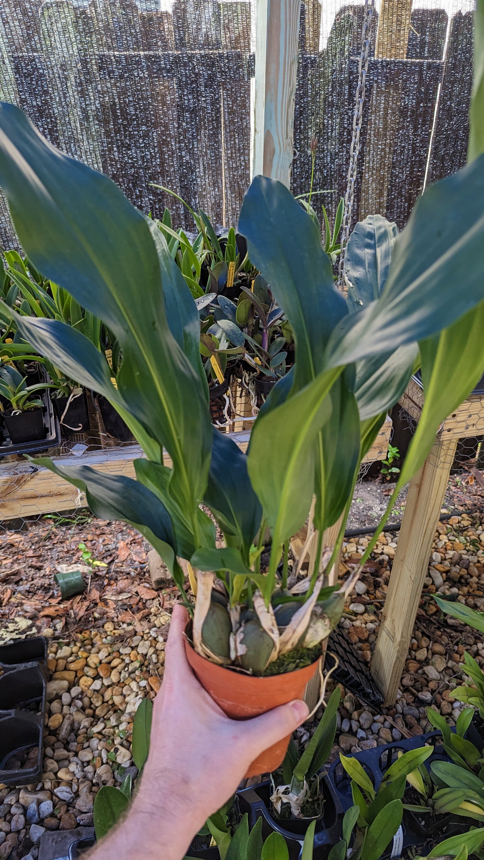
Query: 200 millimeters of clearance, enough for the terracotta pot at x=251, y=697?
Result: yes
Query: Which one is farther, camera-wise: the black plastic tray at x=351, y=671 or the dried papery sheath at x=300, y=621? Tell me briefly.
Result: The black plastic tray is farther.
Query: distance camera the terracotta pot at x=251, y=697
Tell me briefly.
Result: The terracotta pot at x=251, y=697 sits about 591 millimeters away.
